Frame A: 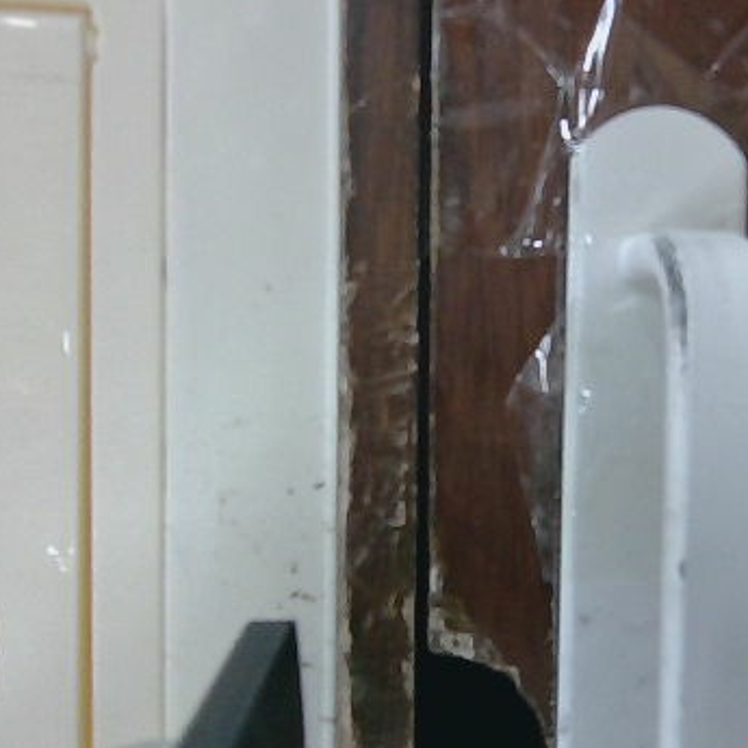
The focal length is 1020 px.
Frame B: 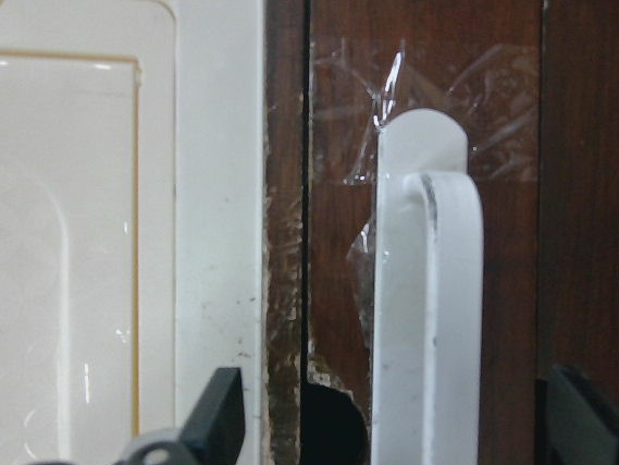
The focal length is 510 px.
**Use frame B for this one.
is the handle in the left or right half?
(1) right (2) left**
(1) right

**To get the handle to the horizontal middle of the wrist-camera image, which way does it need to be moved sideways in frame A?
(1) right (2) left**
(2) left

